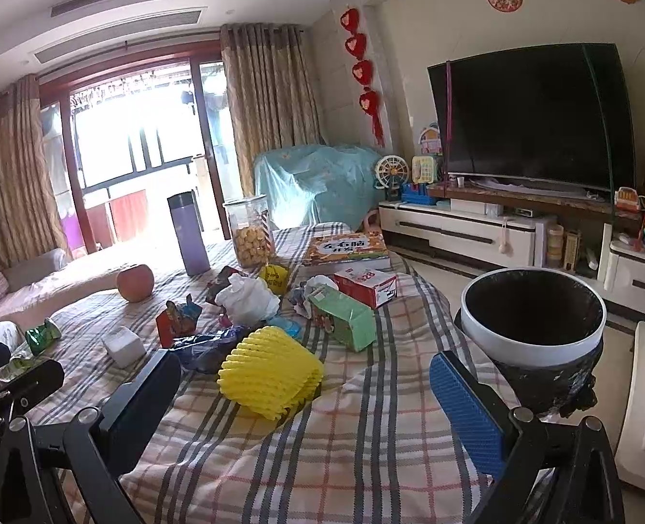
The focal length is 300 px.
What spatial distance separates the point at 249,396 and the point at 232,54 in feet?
9.681

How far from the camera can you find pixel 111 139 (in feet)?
9.553

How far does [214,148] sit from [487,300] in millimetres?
2820

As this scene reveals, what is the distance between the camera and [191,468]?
18.3 centimetres

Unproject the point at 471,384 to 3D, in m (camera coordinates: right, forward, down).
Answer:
(0.047, 0.079, 0.038)

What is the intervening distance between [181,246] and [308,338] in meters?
0.438

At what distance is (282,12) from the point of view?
210.8 centimetres

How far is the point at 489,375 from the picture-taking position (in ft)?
0.772

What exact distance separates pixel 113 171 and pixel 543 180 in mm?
4385

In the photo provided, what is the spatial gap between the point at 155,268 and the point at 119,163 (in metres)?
3.462

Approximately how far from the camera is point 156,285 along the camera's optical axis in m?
0.627

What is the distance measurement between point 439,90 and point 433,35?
1.732 ft

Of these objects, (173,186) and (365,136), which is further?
(173,186)

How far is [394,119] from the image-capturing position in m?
2.096

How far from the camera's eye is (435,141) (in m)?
1.831

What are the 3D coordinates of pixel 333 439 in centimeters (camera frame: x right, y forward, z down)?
(1.1, 21.4, 14.7)

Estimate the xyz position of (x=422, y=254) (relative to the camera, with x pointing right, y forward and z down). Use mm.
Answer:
(651, 1861, -48)

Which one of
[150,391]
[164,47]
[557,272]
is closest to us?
[150,391]

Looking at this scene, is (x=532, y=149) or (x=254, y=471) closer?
(x=254, y=471)

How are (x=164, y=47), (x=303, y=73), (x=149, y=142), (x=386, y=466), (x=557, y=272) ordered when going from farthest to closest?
(x=149, y=142) → (x=303, y=73) → (x=164, y=47) → (x=557, y=272) → (x=386, y=466)

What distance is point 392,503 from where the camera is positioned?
148 millimetres

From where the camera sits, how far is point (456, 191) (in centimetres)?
152.8

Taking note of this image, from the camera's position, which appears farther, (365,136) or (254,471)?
(365,136)
